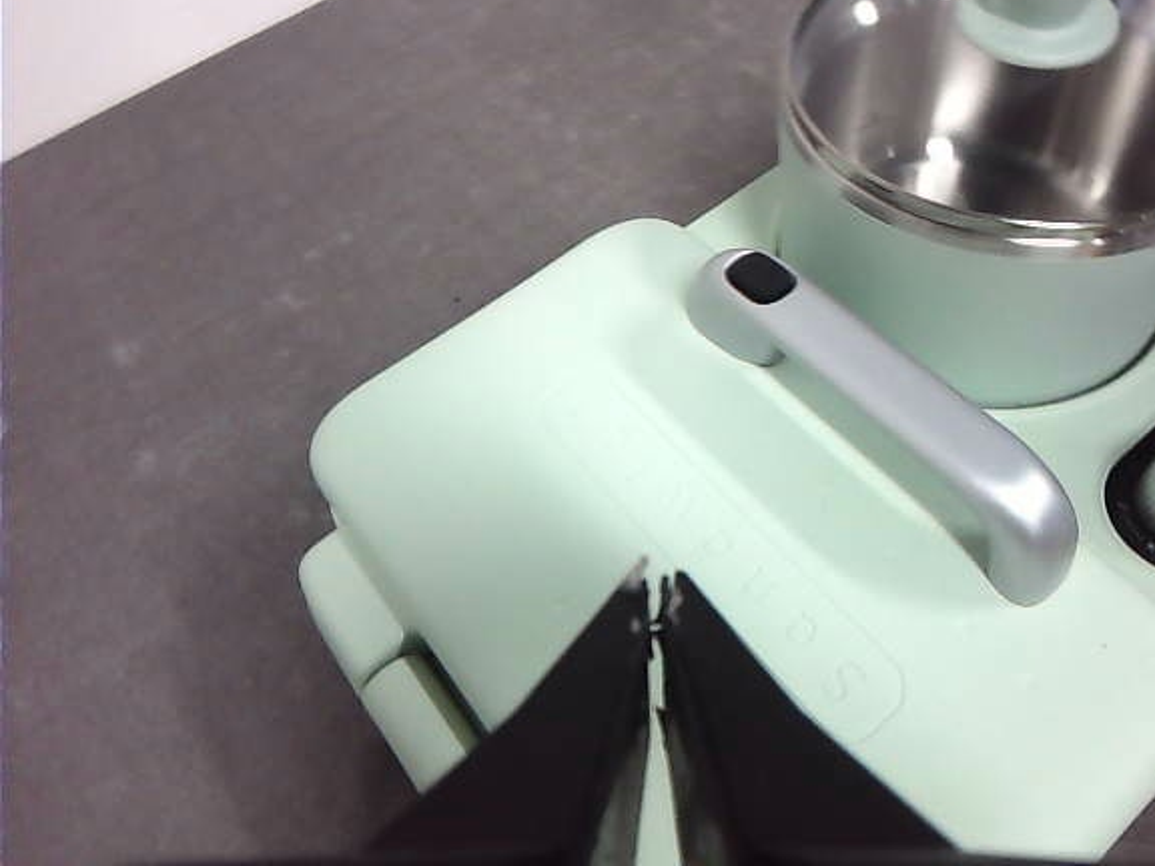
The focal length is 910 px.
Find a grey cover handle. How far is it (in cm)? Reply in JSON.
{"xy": [893, 425], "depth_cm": 25.5}
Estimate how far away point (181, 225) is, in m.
0.508
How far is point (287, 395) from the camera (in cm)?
43.4
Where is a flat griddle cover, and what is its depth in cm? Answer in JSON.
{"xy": [580, 506], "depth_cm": 28.7}
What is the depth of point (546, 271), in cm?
34.7
